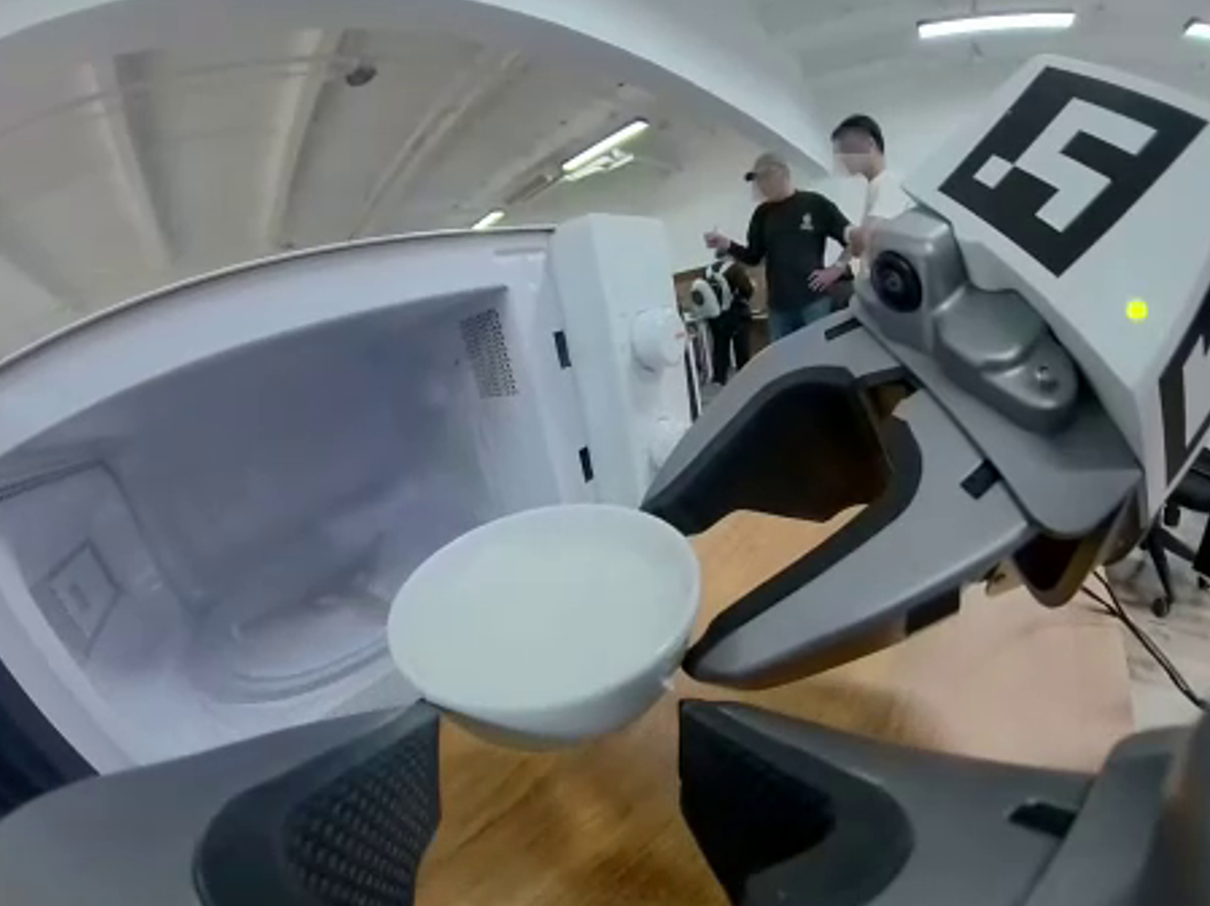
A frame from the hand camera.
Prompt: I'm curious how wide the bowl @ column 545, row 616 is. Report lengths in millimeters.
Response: Maybe 86 millimetres.

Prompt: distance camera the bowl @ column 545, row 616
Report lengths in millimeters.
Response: Depth: 118 millimetres.

